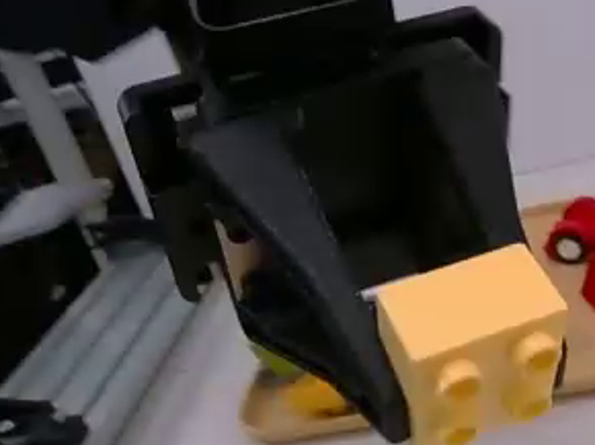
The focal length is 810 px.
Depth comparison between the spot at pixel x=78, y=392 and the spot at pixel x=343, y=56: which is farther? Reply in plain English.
Between the spot at pixel x=78, y=392 and the spot at pixel x=343, y=56, the object deeper in the scene is the spot at pixel x=78, y=392.

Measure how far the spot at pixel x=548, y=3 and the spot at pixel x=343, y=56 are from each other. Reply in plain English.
The actual distance between the spot at pixel x=548, y=3 and the spot at pixel x=343, y=56 is close to 58.6 centimeters.

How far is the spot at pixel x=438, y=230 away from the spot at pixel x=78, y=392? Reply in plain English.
Measured in 3D, the distance from the spot at pixel x=438, y=230 to the spot at pixel x=78, y=392 is 46.8 centimeters.

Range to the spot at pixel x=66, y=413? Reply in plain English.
The spot at pixel x=66, y=413 sits 59.8 centimeters from the camera.

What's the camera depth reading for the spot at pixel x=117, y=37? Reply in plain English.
Along the camera's viewing axis, the spot at pixel x=117, y=37 is 27.2 centimeters out.

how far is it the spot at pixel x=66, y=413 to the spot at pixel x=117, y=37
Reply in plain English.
The actual distance between the spot at pixel x=66, y=413 and the spot at pixel x=117, y=37 is close to 39.7 centimeters.

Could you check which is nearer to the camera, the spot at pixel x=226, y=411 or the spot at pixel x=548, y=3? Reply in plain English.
For the spot at pixel x=226, y=411 versus the spot at pixel x=548, y=3, closer to the camera is the spot at pixel x=226, y=411.

